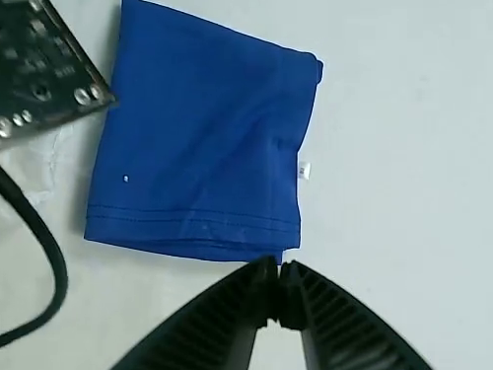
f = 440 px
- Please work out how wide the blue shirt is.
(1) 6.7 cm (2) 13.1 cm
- (2) 13.1 cm
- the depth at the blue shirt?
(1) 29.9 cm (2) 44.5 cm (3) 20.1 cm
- (1) 29.9 cm
